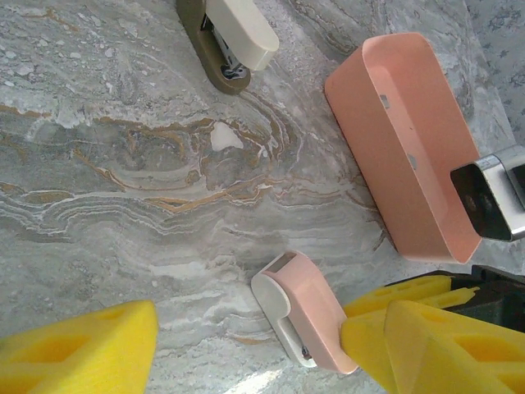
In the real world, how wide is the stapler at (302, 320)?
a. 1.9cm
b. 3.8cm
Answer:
b
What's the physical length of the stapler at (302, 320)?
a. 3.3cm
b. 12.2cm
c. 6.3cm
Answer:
c
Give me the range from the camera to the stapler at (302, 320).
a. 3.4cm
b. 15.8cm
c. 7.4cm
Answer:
b
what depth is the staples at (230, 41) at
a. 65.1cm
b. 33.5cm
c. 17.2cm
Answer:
c
